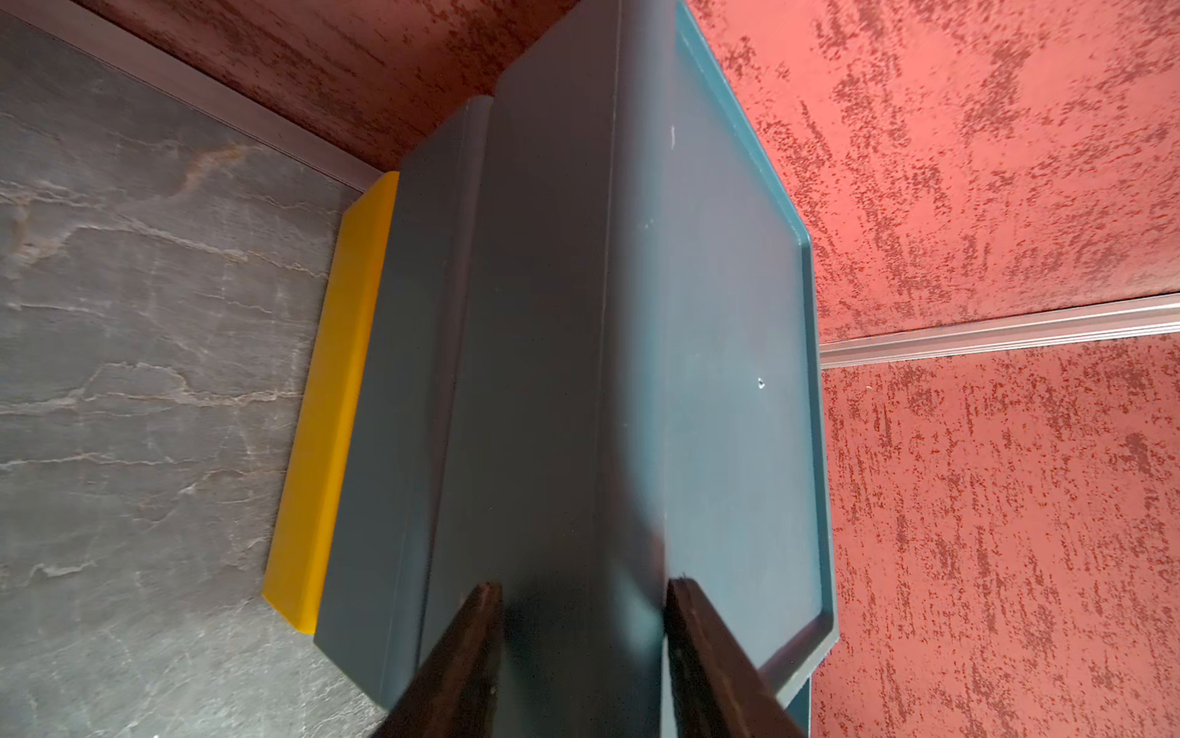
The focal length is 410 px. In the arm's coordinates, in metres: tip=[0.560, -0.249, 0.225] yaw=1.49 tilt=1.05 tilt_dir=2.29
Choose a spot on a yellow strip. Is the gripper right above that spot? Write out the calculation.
Yellow strip: pixel (292, 588)
Where the gripper would land: (585, 600)
Error right in the picture ~ -0.012 m
Error up in the picture ~ -0.021 m (as if seen from straight overhead; perspective puts the point's pixel above the landing spot)
Picture right, in the arm's axes = (cos(yaw), sin(yaw)) = (cos(1.49), sin(1.49)) = (0.081, 0.997)
Picture up, in the arm's axes = (-sin(yaw), cos(yaw)) = (-0.997, 0.081)
Move = error right * picture right + error up * picture up = -0.012 * (0.081, 0.997) + (-0.021) * (-0.997, 0.081) = (0.020, -0.014) m
New position = tip + move = (0.560, -0.249) + (0.020, -0.014) = (0.580, -0.263) m
Distance to move = sqrt(0.020**2 + (-0.014)**2) = 0.024 m
Lined up (within 0.02 m)? 0.024 >= 0.02, so no
